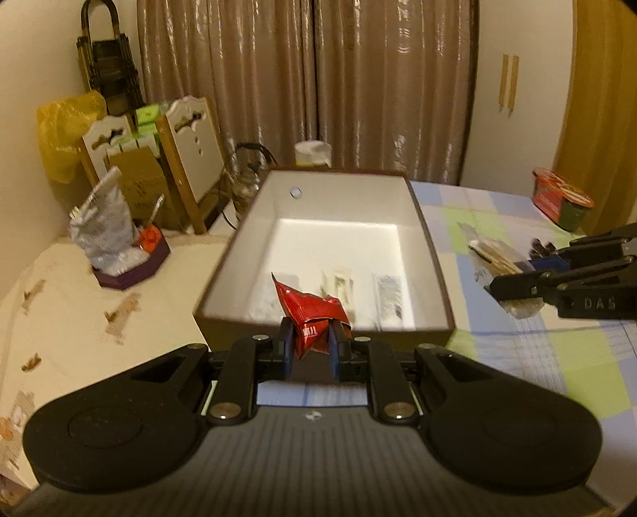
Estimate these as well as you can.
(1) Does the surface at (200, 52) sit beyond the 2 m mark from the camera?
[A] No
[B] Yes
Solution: [A] No
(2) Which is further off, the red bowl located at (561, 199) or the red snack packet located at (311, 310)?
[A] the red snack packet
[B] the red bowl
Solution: [B] the red bowl
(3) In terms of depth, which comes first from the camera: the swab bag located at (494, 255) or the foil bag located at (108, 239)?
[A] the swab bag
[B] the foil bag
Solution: [A] the swab bag
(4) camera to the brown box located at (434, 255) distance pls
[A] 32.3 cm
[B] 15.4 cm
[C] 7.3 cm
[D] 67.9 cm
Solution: [A] 32.3 cm
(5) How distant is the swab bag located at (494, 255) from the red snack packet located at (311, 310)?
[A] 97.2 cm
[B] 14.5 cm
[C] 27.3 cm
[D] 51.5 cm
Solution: [B] 14.5 cm
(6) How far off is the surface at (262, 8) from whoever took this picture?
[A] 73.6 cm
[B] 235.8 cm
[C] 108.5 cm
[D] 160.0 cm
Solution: [C] 108.5 cm
